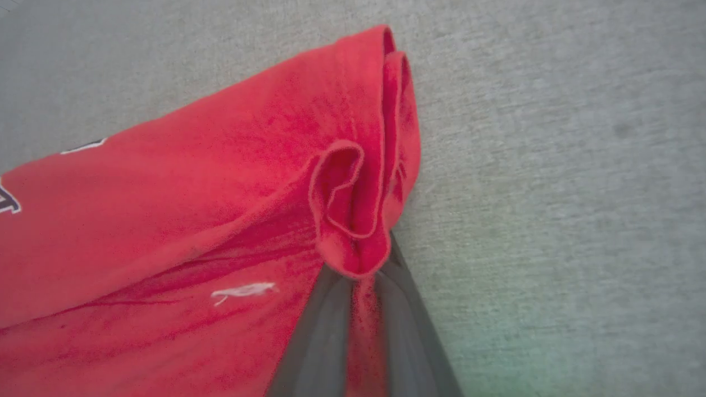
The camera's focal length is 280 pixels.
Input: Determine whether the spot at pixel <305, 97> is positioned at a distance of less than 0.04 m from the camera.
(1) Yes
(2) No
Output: (2)
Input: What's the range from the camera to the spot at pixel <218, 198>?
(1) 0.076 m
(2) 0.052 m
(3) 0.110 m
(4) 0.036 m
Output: (3)
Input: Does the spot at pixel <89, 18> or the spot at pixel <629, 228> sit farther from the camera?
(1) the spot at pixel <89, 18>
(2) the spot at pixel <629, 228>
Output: (1)
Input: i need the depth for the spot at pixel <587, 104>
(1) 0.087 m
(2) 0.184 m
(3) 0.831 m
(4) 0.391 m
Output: (1)
